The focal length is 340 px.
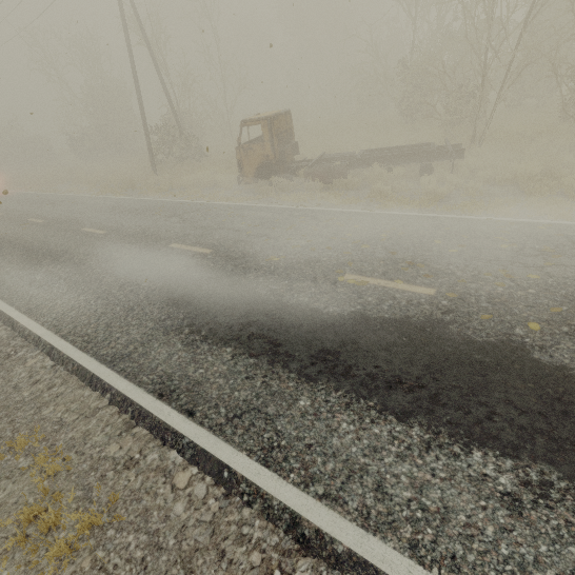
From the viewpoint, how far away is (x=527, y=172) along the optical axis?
29.7ft

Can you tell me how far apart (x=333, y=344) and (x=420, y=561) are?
2462mm

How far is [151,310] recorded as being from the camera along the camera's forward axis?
239 inches

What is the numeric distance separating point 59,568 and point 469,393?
4.25 meters

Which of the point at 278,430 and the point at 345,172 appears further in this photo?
the point at 345,172

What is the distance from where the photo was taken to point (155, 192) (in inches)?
642

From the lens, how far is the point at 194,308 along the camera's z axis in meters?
5.89

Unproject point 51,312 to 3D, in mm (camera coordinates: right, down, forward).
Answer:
(-4857, 515, 6659)

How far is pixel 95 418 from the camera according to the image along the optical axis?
4240 mm

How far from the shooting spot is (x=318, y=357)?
14.4 ft

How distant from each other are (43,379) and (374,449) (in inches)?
199

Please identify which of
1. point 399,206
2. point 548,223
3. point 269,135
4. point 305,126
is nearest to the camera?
point 548,223

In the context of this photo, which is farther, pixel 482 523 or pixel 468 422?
pixel 468 422

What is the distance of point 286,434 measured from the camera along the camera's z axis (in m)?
3.50

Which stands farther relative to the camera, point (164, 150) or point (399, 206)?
point (164, 150)

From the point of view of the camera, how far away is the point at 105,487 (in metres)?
3.42

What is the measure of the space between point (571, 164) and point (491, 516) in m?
11.5

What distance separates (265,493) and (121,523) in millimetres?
1441

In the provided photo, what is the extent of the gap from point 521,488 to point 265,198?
36.7ft

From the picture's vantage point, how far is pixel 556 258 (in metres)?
5.68

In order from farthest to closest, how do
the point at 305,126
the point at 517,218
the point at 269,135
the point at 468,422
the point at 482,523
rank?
the point at 305,126 > the point at 269,135 > the point at 517,218 > the point at 468,422 > the point at 482,523

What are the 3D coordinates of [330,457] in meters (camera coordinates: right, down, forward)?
(0.41, 1.65, 3.22)

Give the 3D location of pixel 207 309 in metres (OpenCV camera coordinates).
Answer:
(-1.40, 0.39, 5.79)
